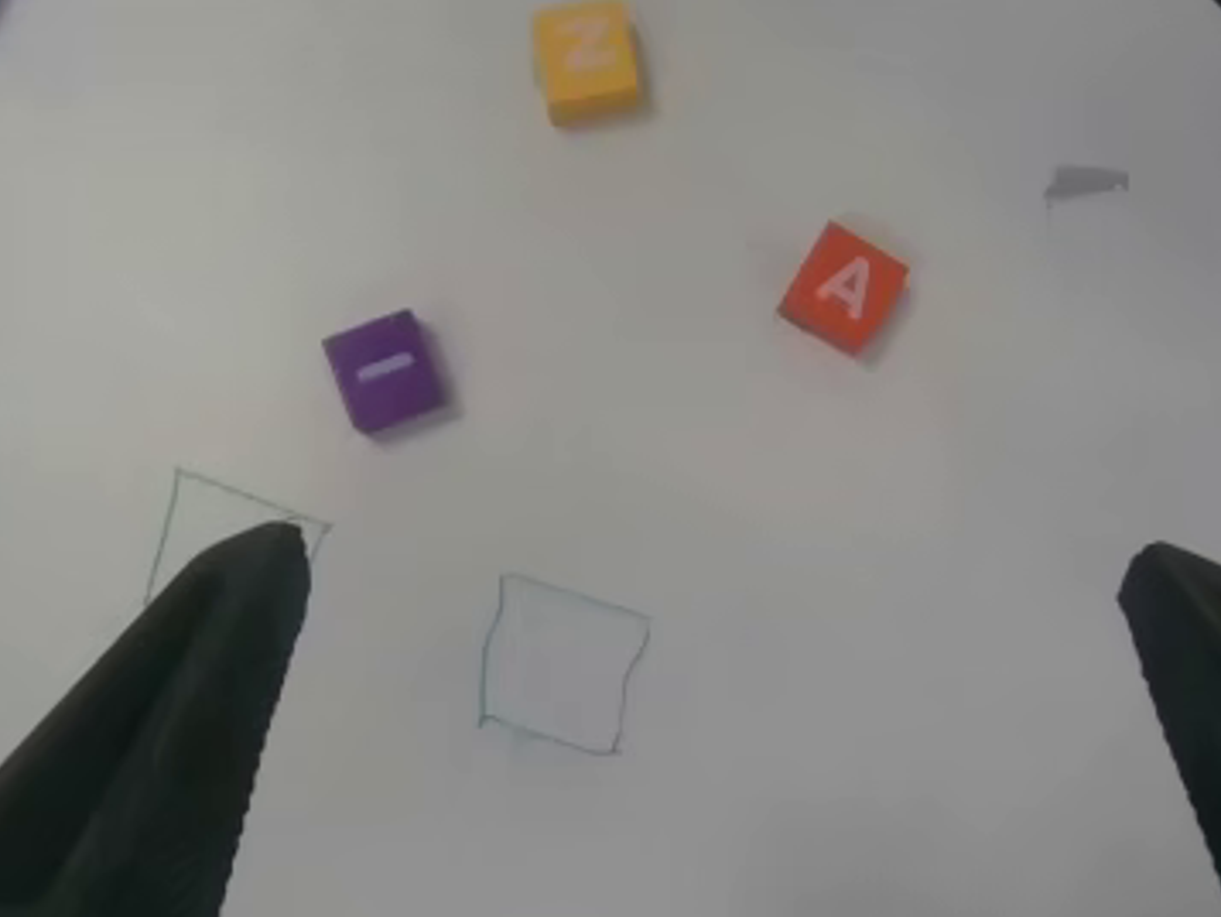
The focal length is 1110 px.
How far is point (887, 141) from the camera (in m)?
0.36
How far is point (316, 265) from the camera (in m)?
0.36
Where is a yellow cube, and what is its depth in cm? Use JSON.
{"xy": [579, 56], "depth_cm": 34.5}
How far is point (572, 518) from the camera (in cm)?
36.3
